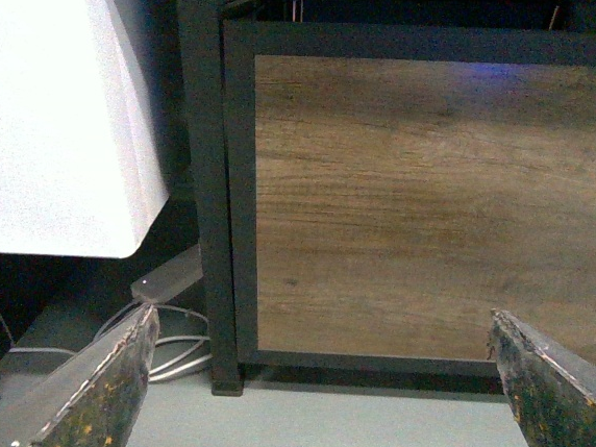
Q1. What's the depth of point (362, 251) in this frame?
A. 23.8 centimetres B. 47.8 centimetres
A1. B. 47.8 centimetres

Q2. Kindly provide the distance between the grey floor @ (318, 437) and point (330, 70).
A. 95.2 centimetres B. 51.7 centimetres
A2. B. 51.7 centimetres

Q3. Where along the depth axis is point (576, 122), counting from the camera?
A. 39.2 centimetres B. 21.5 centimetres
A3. A. 39.2 centimetres

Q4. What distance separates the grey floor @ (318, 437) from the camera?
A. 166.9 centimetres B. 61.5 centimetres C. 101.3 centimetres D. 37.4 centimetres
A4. B. 61.5 centimetres

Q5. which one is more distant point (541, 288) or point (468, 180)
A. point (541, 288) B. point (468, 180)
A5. A. point (541, 288)

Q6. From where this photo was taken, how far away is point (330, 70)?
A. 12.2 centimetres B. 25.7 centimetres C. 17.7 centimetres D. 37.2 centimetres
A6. D. 37.2 centimetres

